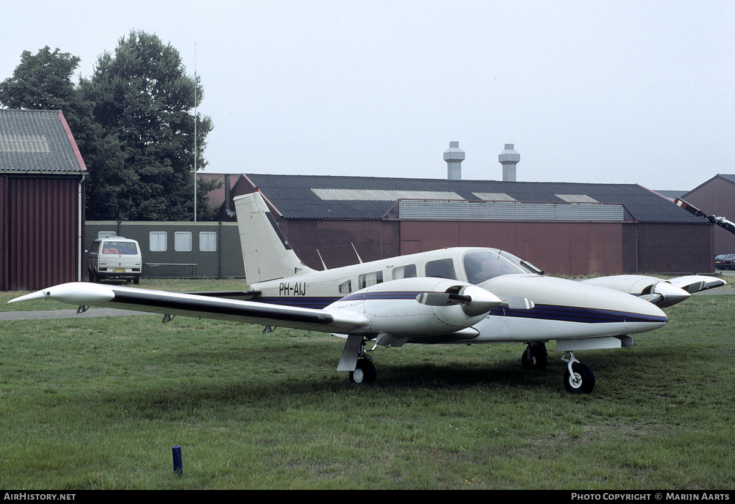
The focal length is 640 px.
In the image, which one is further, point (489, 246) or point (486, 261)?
point (489, 246)

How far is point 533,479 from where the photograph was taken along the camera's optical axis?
513cm

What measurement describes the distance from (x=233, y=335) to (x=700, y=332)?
34.5ft

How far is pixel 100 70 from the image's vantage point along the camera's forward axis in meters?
46.9

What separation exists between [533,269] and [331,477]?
5.65 metres

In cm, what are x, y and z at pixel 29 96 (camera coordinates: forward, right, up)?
(4038, -2139, 985)

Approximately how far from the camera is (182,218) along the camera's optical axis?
44.9 m

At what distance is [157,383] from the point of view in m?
9.19

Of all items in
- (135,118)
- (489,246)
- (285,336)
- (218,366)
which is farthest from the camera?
(135,118)

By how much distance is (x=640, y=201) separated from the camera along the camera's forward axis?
144ft

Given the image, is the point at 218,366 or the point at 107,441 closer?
the point at 107,441

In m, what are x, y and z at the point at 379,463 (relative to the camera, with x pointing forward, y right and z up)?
(5.58, 0.10, -1.85)

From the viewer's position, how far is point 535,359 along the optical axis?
10305 millimetres

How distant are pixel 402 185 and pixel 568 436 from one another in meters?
37.1

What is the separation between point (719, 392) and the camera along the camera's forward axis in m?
8.39

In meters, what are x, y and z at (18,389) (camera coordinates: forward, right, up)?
(8.57, -4.70, -1.85)

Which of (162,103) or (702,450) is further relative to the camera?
(162,103)

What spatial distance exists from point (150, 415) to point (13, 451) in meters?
1.74

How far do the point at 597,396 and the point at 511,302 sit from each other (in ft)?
5.38

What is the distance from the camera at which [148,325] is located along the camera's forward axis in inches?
613

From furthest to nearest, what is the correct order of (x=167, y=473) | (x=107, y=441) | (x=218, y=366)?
(x=218, y=366) > (x=107, y=441) > (x=167, y=473)

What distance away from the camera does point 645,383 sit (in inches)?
358

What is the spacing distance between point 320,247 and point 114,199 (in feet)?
51.6
